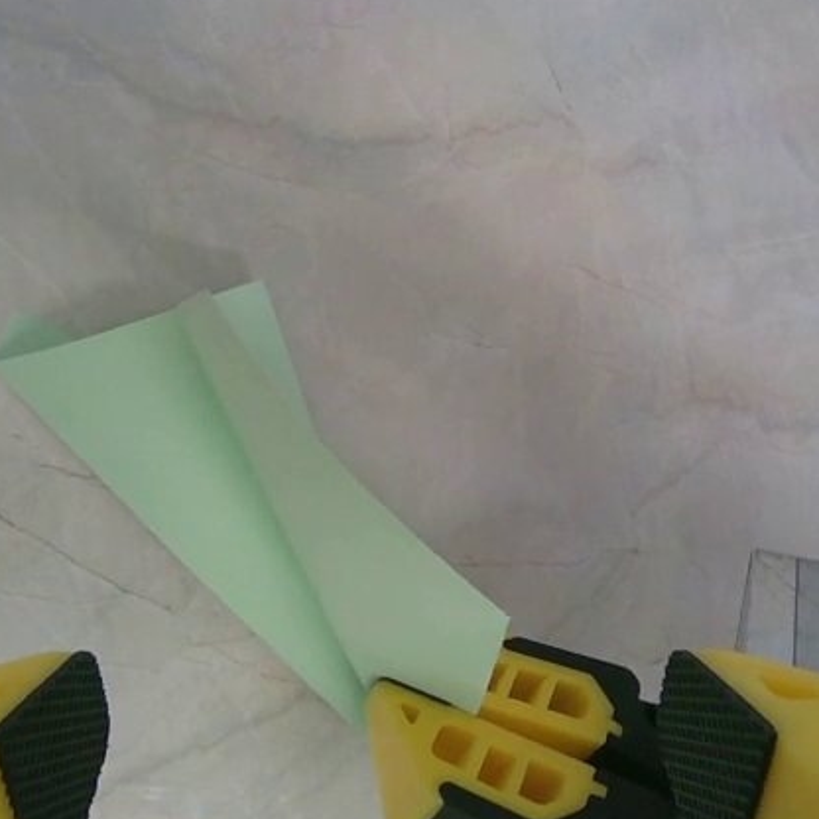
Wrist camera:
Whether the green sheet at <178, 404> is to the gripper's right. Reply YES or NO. NO
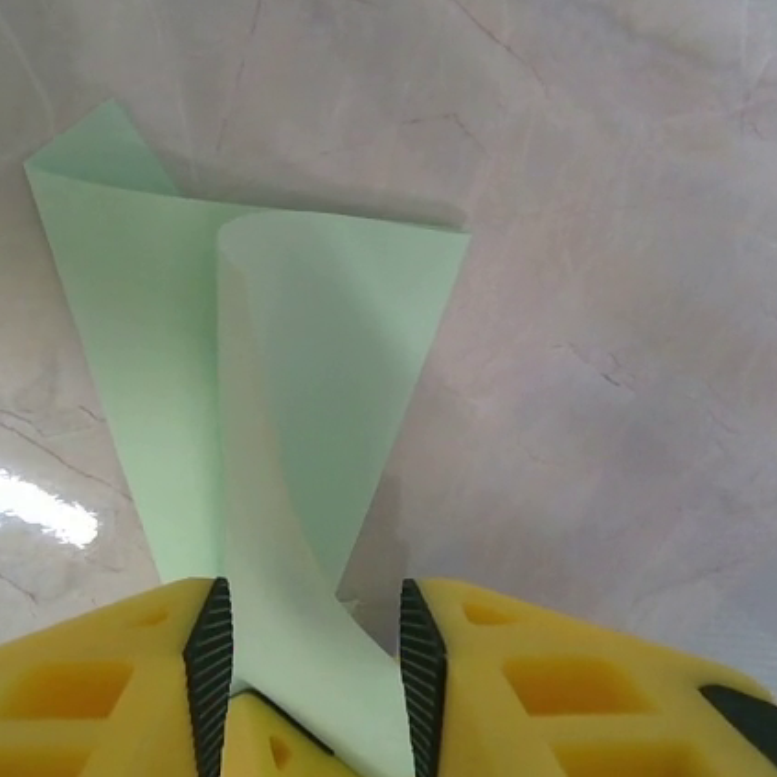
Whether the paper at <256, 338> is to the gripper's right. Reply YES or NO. NO
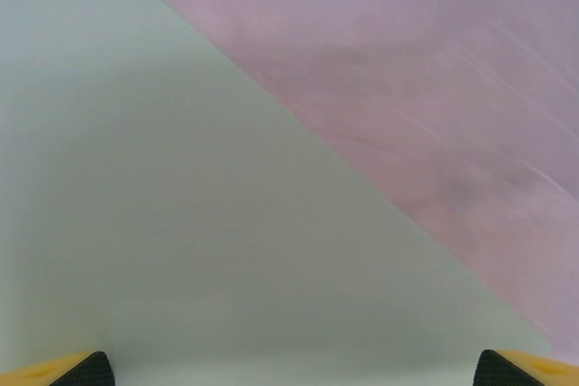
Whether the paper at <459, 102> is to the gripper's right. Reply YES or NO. YES
